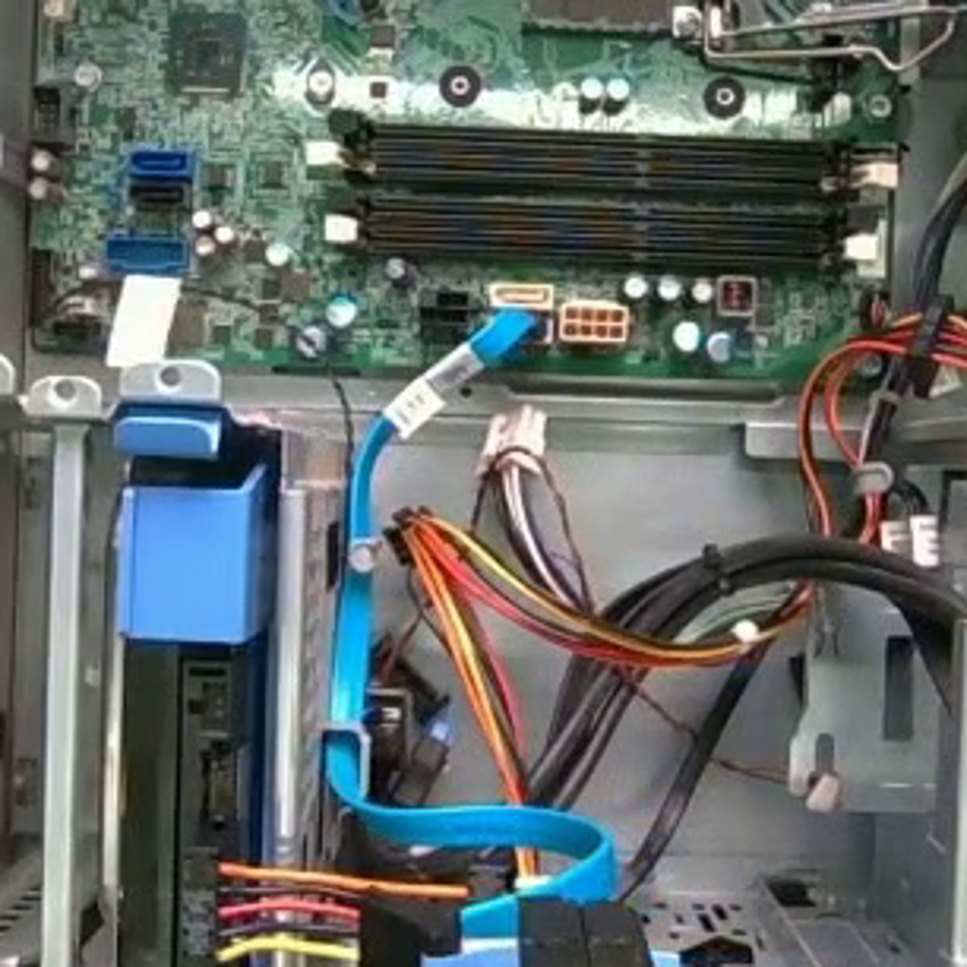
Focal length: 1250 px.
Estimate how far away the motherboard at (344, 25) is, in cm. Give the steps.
Physical size ~ 24.0 cm
Endpoints: (44, 17), (897, 42)
Size in pixels = sqrt((897 - 44)**2 + (42 - 17)**2) = 853 px
Distance = focal length * physical size / size in pixels = 1250 * 24.0 / 853 = 35.2 cm
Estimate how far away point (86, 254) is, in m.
0.354
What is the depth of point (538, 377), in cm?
36.4
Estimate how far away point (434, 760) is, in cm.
34.9
